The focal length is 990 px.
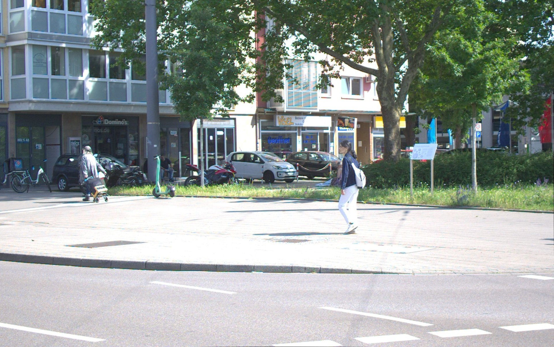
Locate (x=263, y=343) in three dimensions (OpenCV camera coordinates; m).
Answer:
(-0.09, 1.35, 7.76)

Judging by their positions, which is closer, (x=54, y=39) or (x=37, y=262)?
(x=37, y=262)

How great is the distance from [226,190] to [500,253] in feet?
47.9

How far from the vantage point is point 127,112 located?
45.2 m

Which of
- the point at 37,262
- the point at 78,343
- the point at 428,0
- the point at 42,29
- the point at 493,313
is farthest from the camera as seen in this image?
the point at 428,0

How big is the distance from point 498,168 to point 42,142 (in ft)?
62.3

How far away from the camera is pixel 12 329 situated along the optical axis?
840 centimetres

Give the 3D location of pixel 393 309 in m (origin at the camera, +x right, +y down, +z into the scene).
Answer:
(1.12, 1.32, 9.42)

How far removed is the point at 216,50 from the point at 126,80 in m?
13.9

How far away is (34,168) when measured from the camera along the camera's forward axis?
36.2 metres

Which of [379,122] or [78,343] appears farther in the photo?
[379,122]

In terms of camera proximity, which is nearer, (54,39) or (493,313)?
(493,313)

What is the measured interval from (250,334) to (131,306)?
6.49ft

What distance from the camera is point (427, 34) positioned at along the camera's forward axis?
4091 centimetres

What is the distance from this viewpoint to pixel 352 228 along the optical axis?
18.4 meters

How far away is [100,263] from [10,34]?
1139 inches

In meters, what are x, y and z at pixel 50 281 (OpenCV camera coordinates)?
(-2.69, 1.33, 11.84)

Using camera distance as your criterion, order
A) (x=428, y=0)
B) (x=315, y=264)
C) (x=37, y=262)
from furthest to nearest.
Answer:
(x=428, y=0), (x=37, y=262), (x=315, y=264)

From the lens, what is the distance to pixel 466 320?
28.3 ft

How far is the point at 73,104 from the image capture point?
41135 mm

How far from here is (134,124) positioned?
46.3m

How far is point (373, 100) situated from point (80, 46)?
77.9 ft

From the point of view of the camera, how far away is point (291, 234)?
17.7m
